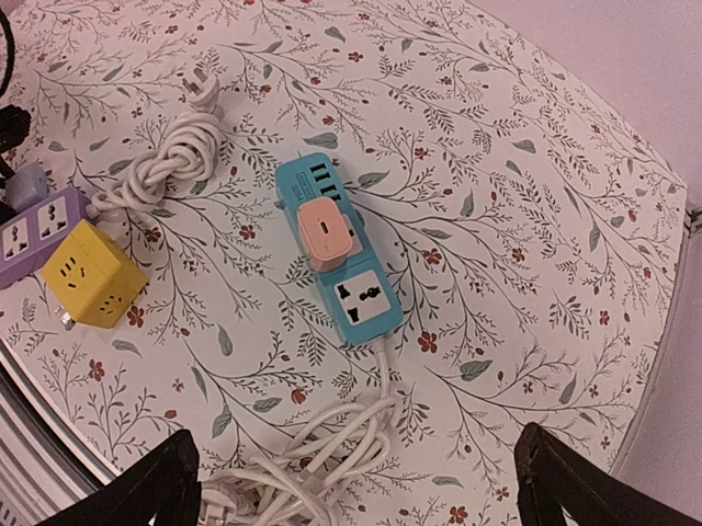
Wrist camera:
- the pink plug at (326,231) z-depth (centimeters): 24.7
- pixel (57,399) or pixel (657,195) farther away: pixel (657,195)
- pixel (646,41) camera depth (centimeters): 31.9
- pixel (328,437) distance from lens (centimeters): 25.3
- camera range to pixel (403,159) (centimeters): 35.2
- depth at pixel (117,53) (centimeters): 35.2
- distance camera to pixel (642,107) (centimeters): 39.6
